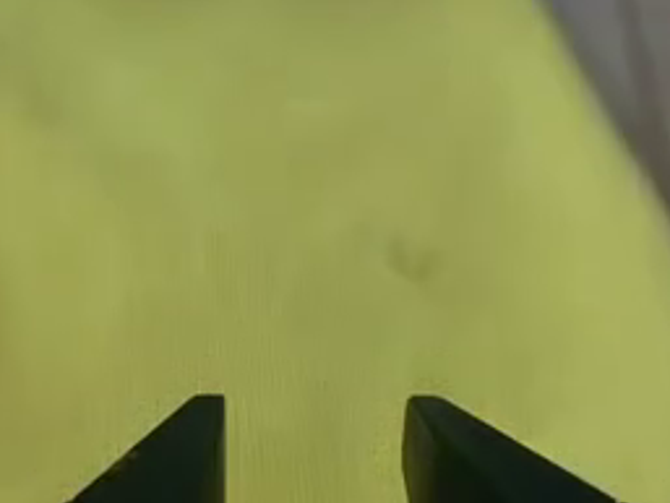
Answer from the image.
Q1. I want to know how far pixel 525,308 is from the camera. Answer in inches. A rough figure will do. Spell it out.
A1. Eight inches

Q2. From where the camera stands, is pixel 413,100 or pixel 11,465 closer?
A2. Pixel 11,465

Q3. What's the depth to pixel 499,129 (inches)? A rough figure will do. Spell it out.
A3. Nine inches

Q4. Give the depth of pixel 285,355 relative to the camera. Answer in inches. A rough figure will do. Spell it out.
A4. Eight inches

